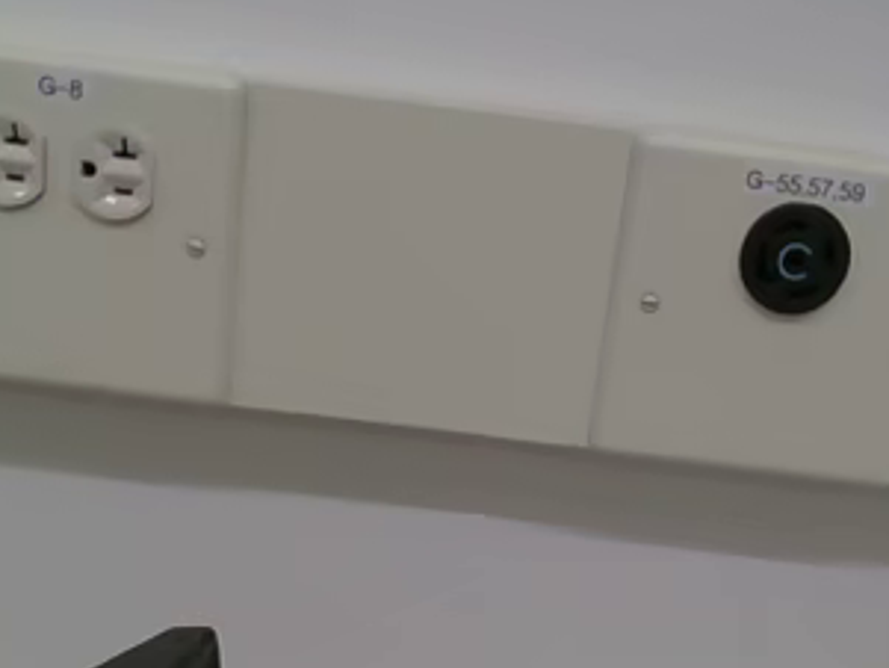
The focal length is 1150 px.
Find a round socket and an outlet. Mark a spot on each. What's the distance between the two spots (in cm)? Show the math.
Round socket: at (795, 252), depth ≈ 43.0 cm
Outlet: at (1, 143), depth ≈ 41.5 cm
Offset in the image plane ≈ 29.6 cm
Depth offset = 43.0 - 41.5 = 1.5 cm
Distance = √(offset in the image plane² + depth offset²) = √(29.6² + 1.5²) = 29.6 cm
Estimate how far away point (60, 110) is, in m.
0.41
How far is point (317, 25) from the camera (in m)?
0.44
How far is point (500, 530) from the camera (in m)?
0.52
